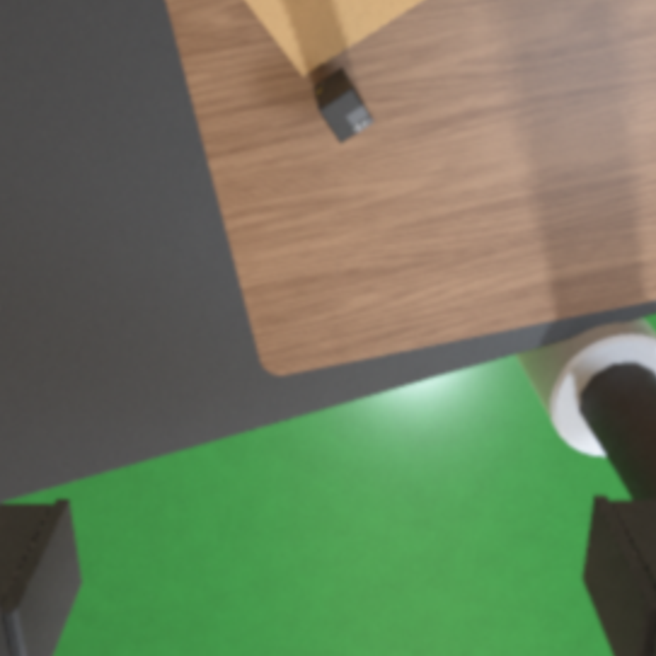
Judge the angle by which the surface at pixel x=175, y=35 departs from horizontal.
about 3°
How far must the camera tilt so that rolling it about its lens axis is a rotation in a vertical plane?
about 65°
